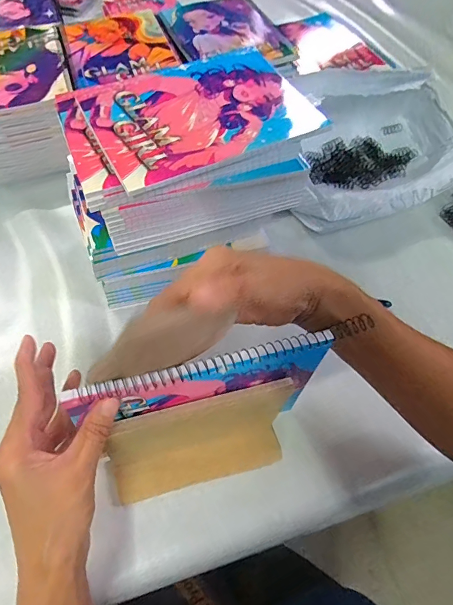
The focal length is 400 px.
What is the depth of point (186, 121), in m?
0.372
